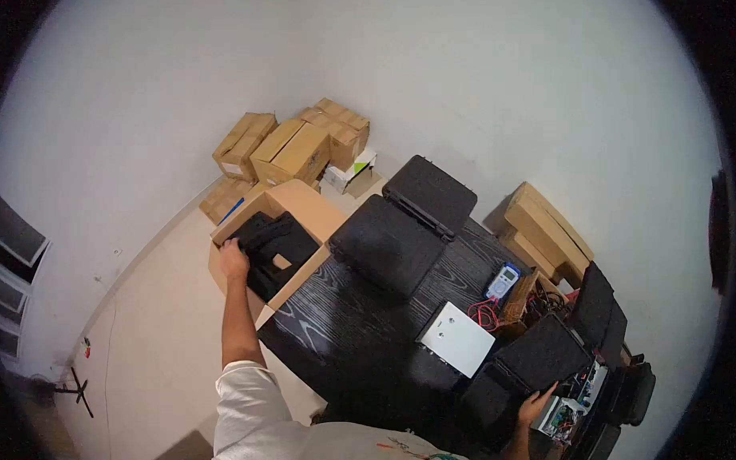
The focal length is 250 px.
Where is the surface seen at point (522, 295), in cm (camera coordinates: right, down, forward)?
(48.2, 20.0, 63.3)

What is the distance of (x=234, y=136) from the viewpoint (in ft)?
4.249

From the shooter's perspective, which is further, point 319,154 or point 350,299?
point 319,154

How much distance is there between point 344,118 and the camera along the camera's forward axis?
139.4cm

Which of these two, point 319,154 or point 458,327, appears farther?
point 319,154

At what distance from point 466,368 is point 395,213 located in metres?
0.495

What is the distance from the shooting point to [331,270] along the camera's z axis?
718 mm

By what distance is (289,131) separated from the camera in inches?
51.79

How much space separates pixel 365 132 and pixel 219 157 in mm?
934

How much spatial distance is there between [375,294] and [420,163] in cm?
46.1

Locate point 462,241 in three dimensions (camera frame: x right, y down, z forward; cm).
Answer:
(32.1, 3.7, 78.9)

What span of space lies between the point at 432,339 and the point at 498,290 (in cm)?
27.8

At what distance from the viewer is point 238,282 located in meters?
0.516

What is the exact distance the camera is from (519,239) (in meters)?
0.980

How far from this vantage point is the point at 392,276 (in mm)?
641

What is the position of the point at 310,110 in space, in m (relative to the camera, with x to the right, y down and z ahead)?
(-0.371, -0.798, 1.458)

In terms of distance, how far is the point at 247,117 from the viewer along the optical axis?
1.403m

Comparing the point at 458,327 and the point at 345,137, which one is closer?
the point at 458,327

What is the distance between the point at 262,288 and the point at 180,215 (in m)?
1.181

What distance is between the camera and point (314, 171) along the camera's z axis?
54.78 inches

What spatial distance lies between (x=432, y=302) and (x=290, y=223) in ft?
1.779
